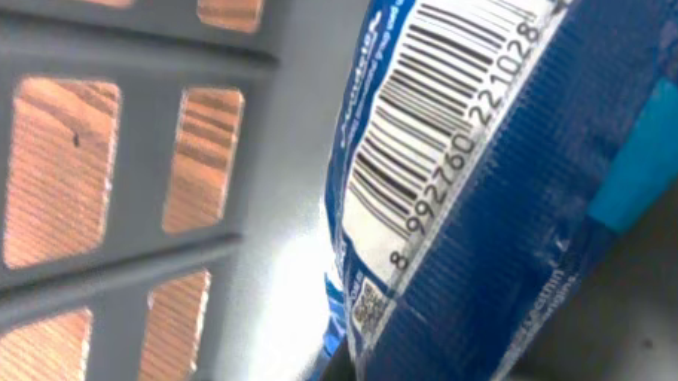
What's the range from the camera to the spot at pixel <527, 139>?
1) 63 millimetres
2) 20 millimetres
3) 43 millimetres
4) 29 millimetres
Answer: 1)
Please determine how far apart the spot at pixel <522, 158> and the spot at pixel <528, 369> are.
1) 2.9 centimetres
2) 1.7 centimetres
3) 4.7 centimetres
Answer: 3)
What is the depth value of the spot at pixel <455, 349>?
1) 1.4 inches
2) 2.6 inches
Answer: 2)
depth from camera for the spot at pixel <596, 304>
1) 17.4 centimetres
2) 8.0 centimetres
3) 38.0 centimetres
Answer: 2)
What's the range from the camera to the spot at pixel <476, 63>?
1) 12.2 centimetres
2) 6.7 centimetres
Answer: 2)
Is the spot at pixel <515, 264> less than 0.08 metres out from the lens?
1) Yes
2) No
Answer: 1)
